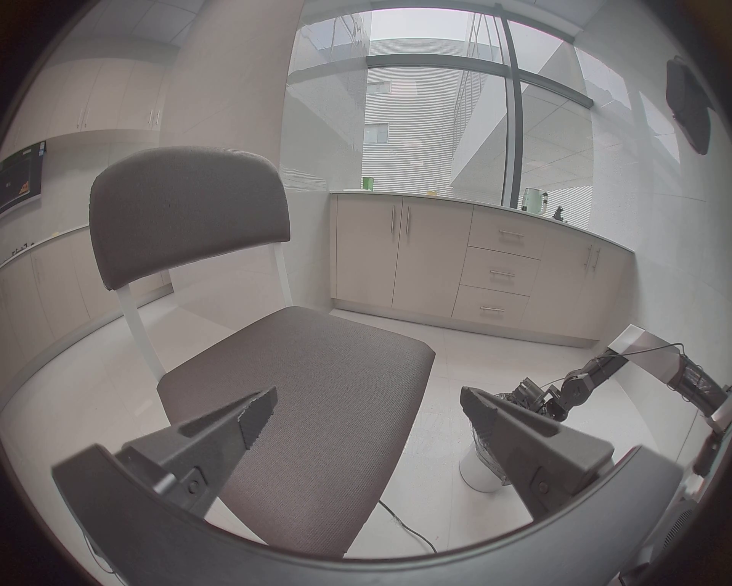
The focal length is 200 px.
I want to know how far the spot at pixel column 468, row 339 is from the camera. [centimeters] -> Approximately 113.4 cm
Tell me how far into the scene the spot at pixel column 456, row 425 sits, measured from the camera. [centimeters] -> Approximately 61.3 cm
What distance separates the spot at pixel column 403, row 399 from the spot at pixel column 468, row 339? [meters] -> Approximately 1.077 m
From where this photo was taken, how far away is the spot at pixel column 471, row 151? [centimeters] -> Approximately 119.1 cm
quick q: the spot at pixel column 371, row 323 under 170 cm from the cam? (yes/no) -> Yes
